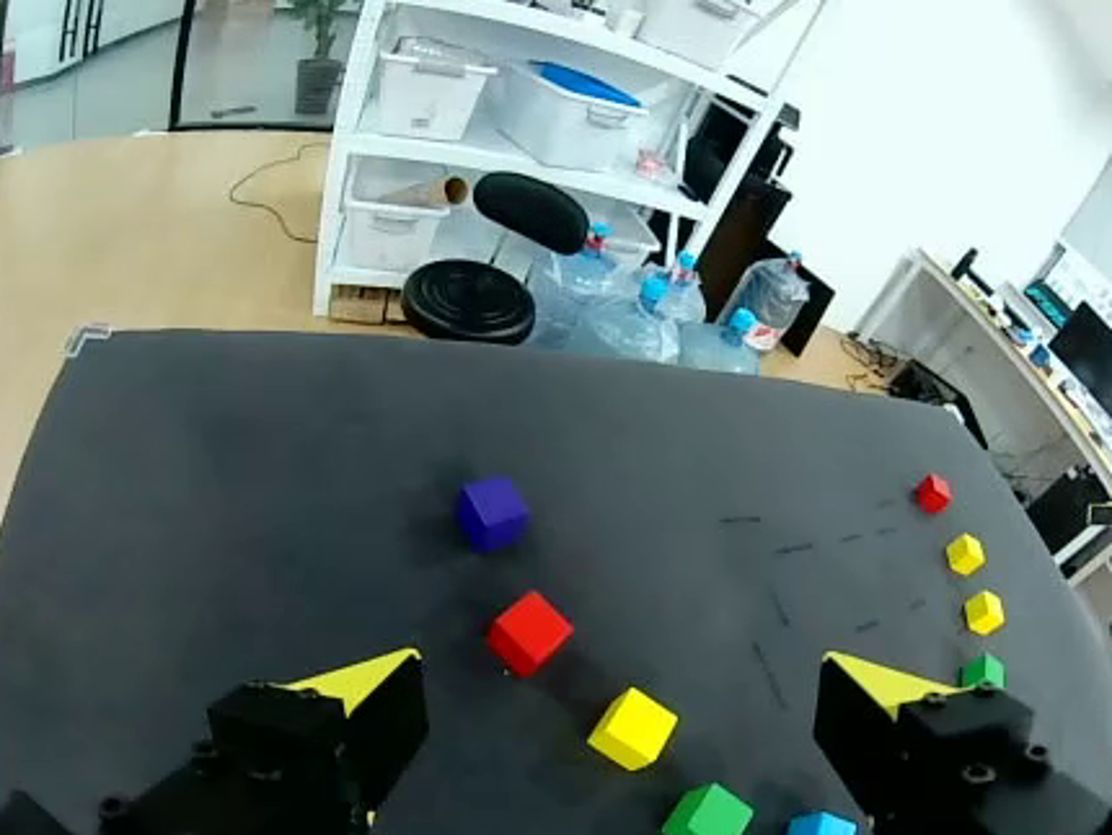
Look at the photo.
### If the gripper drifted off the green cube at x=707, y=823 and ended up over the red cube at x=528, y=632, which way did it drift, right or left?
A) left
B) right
A)

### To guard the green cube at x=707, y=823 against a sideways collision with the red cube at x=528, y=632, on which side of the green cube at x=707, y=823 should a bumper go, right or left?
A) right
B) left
B)

